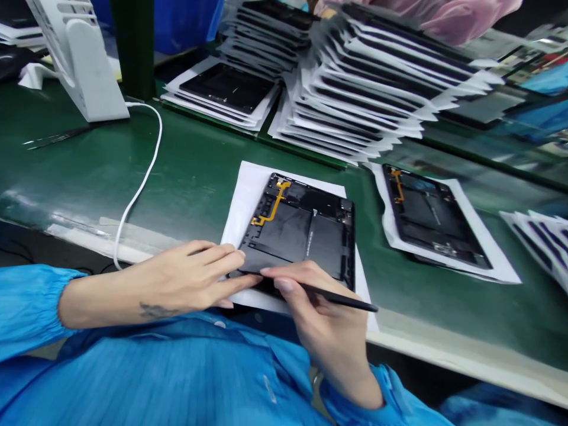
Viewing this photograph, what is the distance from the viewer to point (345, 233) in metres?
0.35

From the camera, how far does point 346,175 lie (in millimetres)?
474

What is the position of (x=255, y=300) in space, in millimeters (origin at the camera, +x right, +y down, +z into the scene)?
(-31, 126, 215)

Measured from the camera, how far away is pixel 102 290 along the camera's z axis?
0.11 m

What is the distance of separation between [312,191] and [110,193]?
31.6 centimetres

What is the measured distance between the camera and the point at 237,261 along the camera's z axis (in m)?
0.18

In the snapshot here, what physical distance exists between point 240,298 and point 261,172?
0.25 m

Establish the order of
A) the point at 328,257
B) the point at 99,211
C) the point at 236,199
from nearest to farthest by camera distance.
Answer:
the point at 99,211 → the point at 236,199 → the point at 328,257

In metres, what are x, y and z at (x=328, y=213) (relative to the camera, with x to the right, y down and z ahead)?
(0.063, -0.001, 0.355)

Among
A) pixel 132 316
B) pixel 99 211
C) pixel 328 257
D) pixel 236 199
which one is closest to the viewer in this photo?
pixel 132 316

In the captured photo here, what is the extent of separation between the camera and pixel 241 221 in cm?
25.8

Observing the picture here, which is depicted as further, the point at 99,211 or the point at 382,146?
the point at 382,146

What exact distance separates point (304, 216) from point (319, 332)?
0.19 metres

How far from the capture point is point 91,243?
13.9 cm

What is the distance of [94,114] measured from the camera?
0.19 meters

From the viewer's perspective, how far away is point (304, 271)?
0.625ft

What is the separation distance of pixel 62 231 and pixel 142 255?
9.4cm

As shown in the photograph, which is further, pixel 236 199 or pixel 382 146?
pixel 382 146

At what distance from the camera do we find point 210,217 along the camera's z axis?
0.776 feet

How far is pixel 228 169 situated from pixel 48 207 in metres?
0.26

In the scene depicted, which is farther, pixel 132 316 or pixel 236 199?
pixel 236 199

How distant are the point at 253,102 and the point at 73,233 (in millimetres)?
437

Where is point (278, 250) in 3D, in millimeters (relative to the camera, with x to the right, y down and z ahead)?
(-8, 65, 265)
